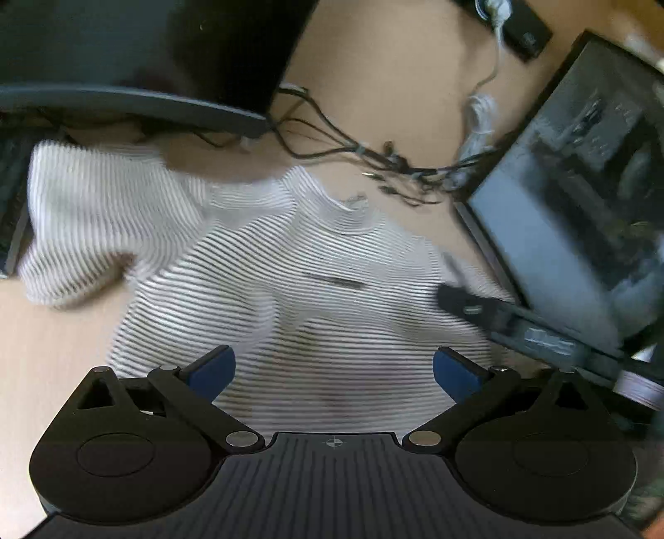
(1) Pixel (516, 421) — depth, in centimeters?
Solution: Approximately 5.9 cm.
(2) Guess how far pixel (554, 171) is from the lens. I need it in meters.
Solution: Approximately 0.323 m.
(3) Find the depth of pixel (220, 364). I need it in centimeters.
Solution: Approximately 11.7 cm.
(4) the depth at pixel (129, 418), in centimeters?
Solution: Approximately 5.7 cm.
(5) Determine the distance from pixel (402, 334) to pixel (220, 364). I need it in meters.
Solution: Approximately 0.158 m.
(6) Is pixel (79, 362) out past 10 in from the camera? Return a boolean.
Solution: False
